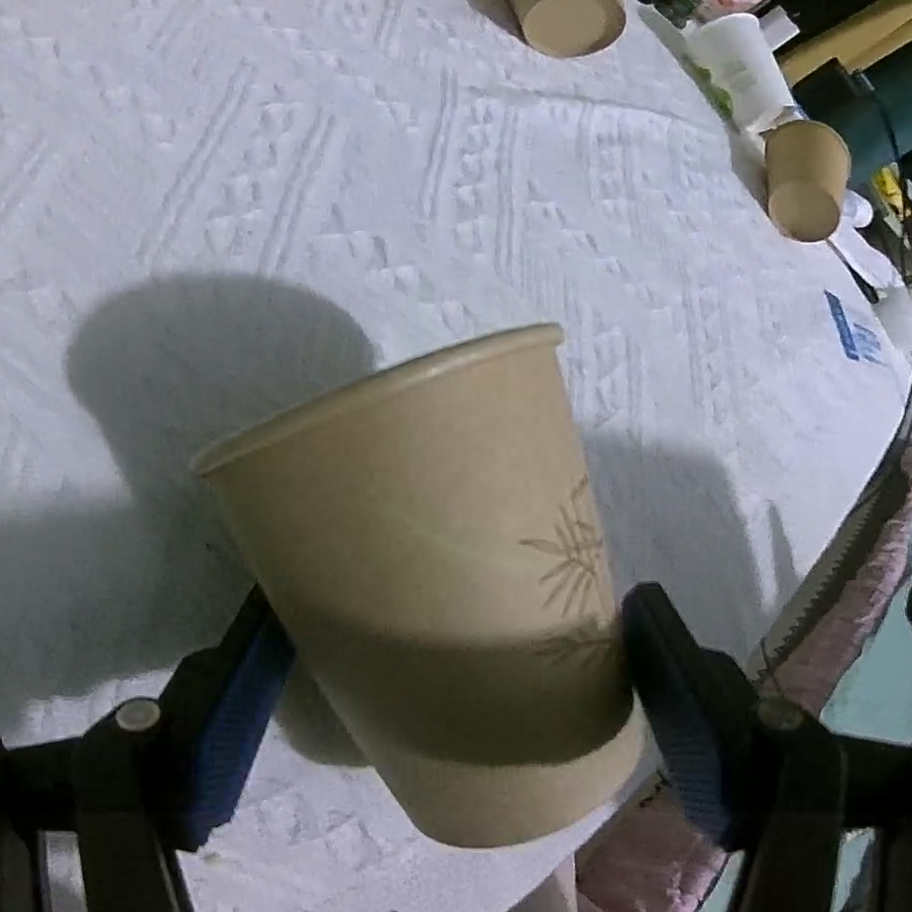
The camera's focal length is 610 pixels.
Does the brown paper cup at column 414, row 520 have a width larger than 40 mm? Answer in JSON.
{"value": true}
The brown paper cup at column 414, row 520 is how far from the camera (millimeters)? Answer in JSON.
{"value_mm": 81}
